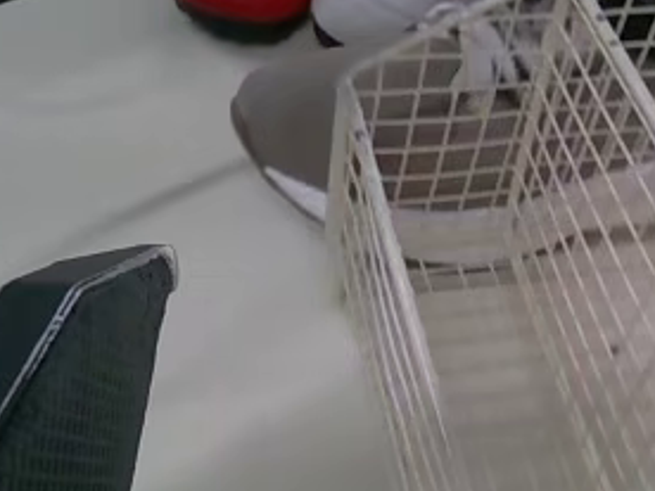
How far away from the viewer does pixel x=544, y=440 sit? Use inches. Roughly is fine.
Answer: 12 inches.
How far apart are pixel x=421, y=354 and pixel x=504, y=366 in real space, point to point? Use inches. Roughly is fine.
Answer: 5 inches.
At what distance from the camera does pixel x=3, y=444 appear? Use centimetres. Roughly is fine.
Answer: 6 centimetres.
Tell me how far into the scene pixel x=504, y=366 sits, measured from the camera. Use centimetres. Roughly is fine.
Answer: 32 centimetres.
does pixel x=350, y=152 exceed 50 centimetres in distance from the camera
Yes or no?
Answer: No.
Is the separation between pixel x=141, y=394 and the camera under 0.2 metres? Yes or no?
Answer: Yes.
